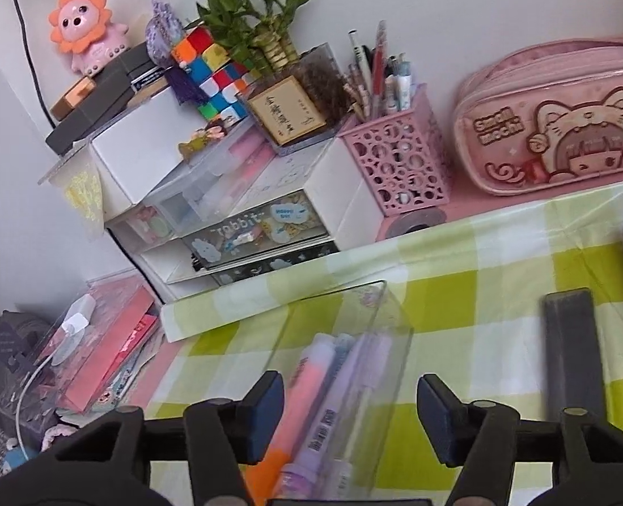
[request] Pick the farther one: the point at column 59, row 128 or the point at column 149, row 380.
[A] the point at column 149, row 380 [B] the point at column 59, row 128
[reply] [A] the point at column 149, row 380
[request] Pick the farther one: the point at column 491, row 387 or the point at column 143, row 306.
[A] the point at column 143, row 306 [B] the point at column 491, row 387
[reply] [A] the point at column 143, row 306
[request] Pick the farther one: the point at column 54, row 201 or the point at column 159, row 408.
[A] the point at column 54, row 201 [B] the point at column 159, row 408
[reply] [A] the point at column 54, row 201
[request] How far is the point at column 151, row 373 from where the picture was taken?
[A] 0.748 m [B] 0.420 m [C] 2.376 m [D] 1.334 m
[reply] [B] 0.420 m
